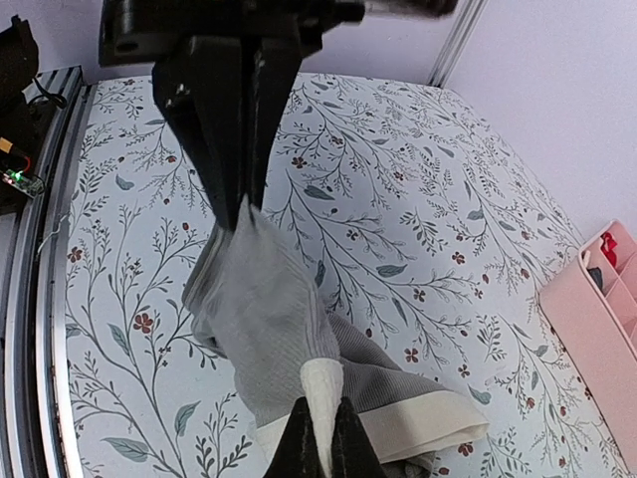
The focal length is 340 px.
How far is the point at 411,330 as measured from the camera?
28.0 centimetres

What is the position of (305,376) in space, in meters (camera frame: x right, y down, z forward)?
(-0.004, 0.036, 0.081)

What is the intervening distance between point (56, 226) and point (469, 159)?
0.551m

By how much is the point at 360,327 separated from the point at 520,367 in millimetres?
176

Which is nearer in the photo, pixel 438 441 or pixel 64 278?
pixel 438 441

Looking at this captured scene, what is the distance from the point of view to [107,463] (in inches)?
6.16

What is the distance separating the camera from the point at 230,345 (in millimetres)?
125

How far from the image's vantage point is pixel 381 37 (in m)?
0.584

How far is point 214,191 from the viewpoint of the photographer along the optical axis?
136 mm

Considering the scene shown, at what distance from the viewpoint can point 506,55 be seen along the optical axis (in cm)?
53.5

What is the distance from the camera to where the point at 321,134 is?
0.423 meters

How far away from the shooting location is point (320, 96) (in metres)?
0.490

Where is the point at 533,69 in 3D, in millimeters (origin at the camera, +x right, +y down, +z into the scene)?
(398, -311, 490)

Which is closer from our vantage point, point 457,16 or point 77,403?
point 77,403

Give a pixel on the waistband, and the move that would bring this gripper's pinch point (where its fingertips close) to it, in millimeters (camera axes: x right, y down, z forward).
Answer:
(418, 423), offset (66, 76, 109)

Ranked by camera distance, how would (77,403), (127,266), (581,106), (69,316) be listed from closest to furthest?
(77,403)
(69,316)
(127,266)
(581,106)

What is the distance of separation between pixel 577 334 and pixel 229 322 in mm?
365

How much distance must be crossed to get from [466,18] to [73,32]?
2.424ft
